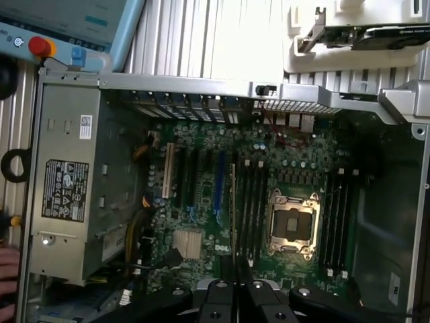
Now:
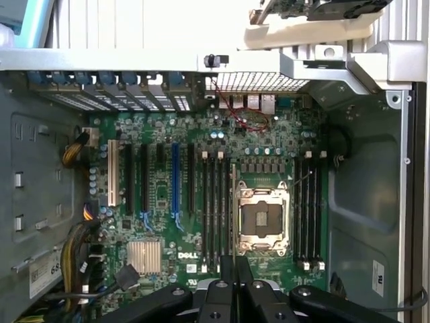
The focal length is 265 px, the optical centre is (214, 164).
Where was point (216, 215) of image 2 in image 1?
[252, 216]
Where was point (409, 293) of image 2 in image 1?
[418, 303]
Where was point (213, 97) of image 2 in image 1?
[259, 113]
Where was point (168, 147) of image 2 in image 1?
[216, 153]
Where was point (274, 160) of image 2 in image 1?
[309, 173]
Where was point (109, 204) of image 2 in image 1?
[163, 196]
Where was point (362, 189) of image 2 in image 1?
[387, 207]
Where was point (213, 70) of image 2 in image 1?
[263, 97]
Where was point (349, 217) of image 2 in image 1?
[374, 232]
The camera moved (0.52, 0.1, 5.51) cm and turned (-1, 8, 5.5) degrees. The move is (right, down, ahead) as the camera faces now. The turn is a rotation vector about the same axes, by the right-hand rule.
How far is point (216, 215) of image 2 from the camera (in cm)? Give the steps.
Same point in image 1: (252, 216)
Lens distortion: small
Without the rotation = (252, 216) rotated by (1, -8, -5.5) degrees = (219, 209)
Shift in y = 209 - 215 = -6 px, too small to triangulate
Estimated depth ~ 35.7 cm
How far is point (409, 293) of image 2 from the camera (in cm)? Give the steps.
Same point in image 1: (418, 303)
Lens distortion: small
Without the rotation = (418, 303) rotated by (1, -8, -5.5) degrees = (374, 268)
Shift in x = 374 - 409 = -35 px
Pixels from centre = 374 - 214 = 160 px
Depth = (focal length * move right - pixels from centre * move ahead) / shift = (265 * 0.52 - 160 * 5.51) / (-35) = (137.8 - 881.6) / (-35) = -743.8 / (-35) = 21.3 cm
